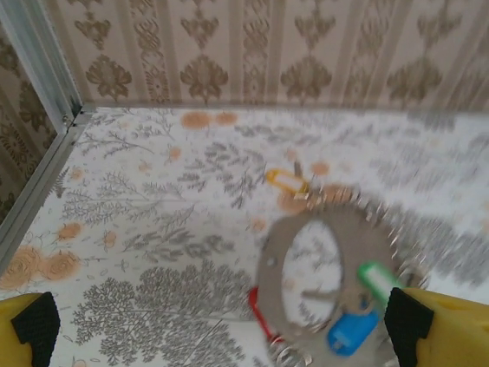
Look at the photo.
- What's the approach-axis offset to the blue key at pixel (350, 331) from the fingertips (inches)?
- About 4 inches
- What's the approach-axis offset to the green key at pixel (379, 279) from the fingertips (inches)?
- About 6 inches
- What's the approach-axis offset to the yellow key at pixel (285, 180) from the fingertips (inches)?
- About 11 inches
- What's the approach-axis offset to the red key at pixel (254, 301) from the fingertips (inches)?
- About 6 inches
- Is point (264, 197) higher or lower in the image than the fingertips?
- Higher
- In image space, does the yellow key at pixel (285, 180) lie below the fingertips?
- No
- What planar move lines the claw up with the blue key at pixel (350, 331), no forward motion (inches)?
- 4 inches to the right, 6 inches down
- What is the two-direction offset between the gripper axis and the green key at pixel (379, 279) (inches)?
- 5 inches to the right, 5 inches down
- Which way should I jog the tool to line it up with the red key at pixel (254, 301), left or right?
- Right
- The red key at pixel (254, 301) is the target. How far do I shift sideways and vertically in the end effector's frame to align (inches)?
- 1 inch to the right, 6 inches down
